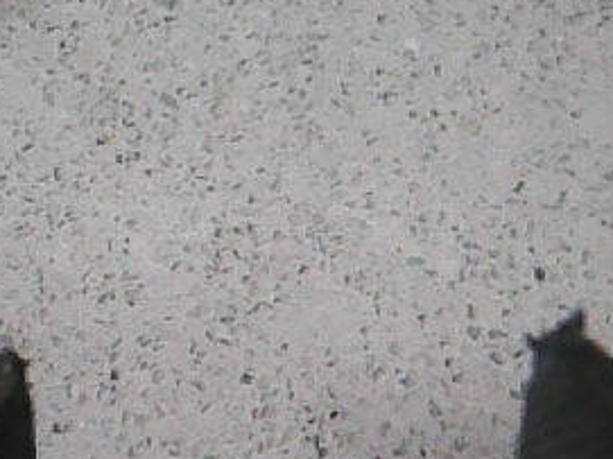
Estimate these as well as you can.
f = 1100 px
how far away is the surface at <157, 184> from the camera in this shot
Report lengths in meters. 0.269m.
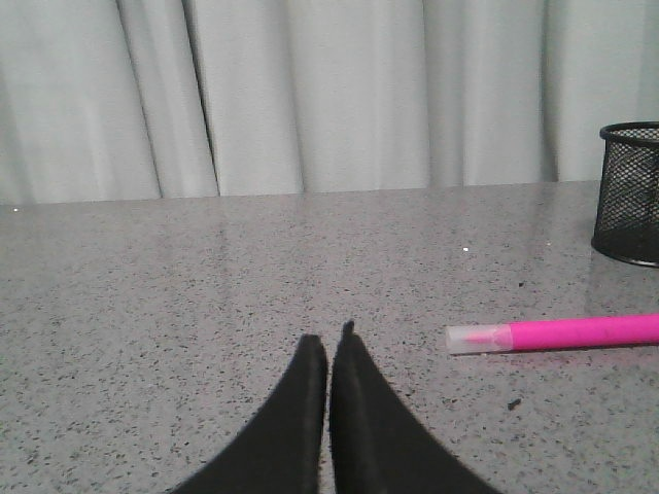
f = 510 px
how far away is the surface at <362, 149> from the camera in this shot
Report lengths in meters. 0.620m.
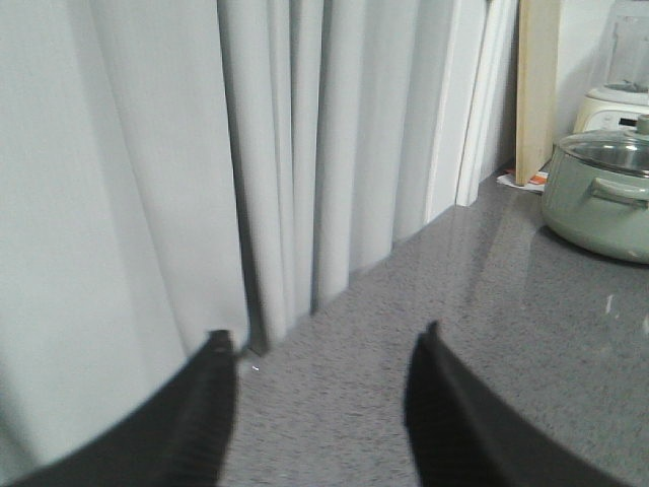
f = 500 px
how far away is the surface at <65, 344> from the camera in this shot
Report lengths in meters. 0.318m.
